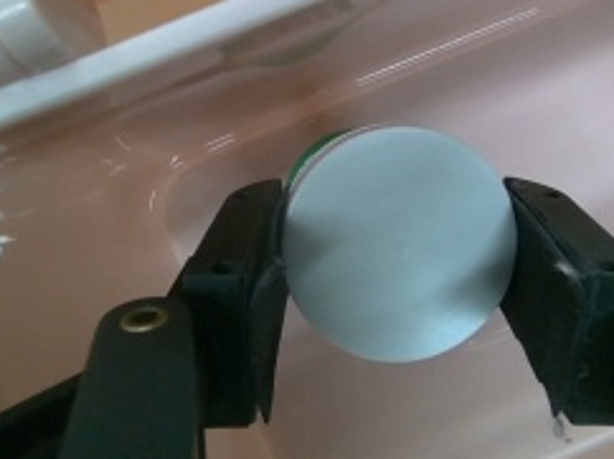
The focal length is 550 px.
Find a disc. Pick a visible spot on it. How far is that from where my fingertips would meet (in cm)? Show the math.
Where the fingertips would meet: at (387, 224), depth: about 11.4 cm
Disc: at (394, 247), depth: about 8.4 cm
Forward = object depth - fingertip depth = 8.4 - 11.4 = -3.0 cm
Right of the fingertips: about -0.1 cm
Down from the fingertips: about 0.2 cm
Straight-line distance = sqrt(forward^2 + right^2 + down^2) = sqrt((-3.0)^2 + (-0.1)^2 + 0.2^2) = 3.0 cm
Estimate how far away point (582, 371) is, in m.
0.07
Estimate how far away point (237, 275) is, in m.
0.07
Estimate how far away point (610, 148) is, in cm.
18.2
